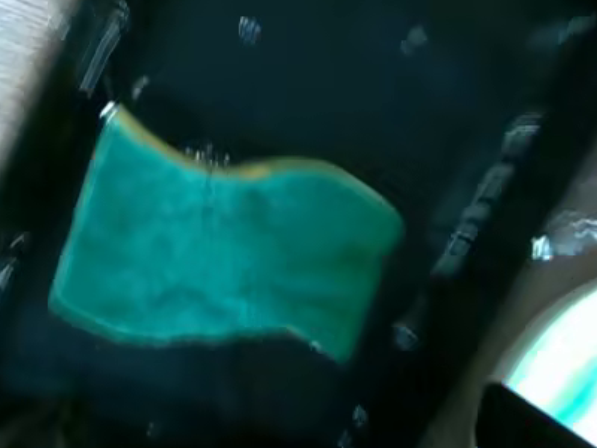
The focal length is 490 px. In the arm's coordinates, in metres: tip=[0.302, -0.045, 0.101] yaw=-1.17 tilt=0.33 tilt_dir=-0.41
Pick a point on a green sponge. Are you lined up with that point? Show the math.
Green sponge: pixel (218, 254)
Where the gripper would land: (231, 284)
Offset right in the picture: about -0.004 m
Offset up in the picture: about 0.011 m
Picture right, in the arm's axes = (cos(yaw), sin(yaw)) = (cos(-1.17), sin(-1.17)) = (0.390, -0.921)
Picture up, in the arm's axes = (-sin(yaw), cos(yaw)) = (0.921, 0.390)
Move = offset right * picture right + offset up * picture up = -0.004 * (0.390, -0.921) + 0.011 * (0.921, 0.390) = (0.009, 0.008) m
Goal = tip + move = (0.302, -0.045) + (0.009, 0.008) = (0.311, -0.037) m
Length of the move = sqrt(0.009^2 + 0.008^2) = 0.012 m
Lined up (within 0.02 m)? 0.012 < 0.02, so yes
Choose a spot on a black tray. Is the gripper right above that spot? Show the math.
Black tray: pixel (232, 423)
Where the gripper would land: (231, 284)
Offset right in the picture: about 0.003 m
Offset up in the picture: about -0.080 m
Picture right, in the arm's axes = (cos(yaw), sin(yaw)) = (cos(-1.17), sin(-1.17)) = (0.390, -0.921)
Picture up, in the arm's axes = (-sin(yaw), cos(yaw)) = (0.921, 0.390)
Move = offset right * picture right + offset up * picture up = 0.003 * (0.390, -0.921) + (-0.080) * (0.921, 0.390) = (-0.073, -0.034) m
Goal = tip + move = (0.302, -0.045) + (-0.073, -0.034) = (0.229, -0.079) m
Length of the move = sqrt((-0.073)^2 + (-0.034)^2) = 0.081 m
Lined up (within 0.02 m)? 0.081 >= 0.02, so no
